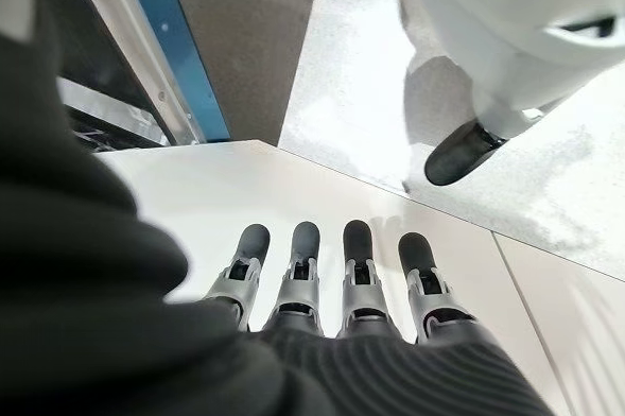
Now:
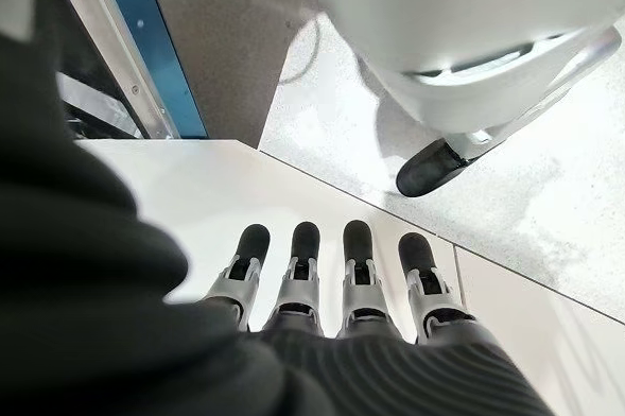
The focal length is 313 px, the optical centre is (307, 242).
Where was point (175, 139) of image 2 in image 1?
[199, 144]
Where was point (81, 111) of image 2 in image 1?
[103, 122]
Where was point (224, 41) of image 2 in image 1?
[237, 41]
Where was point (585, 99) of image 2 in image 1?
[619, 71]
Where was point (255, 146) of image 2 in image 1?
[275, 145]
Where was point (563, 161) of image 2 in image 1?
[600, 137]
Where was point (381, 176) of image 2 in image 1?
[407, 165]
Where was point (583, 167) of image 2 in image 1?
[620, 141]
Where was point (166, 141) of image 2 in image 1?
[188, 147]
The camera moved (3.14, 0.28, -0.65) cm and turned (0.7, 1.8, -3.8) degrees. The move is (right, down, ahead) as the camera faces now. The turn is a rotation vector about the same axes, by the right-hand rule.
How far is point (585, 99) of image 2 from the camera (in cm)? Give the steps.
Match in image 1: (619, 71)
Lens distortion: too large to triangulate
Depth ≈ 41.8 cm
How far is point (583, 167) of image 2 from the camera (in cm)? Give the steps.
Match in image 1: (620, 141)
Lens distortion: too large to triangulate
Depth ≈ 44.1 cm
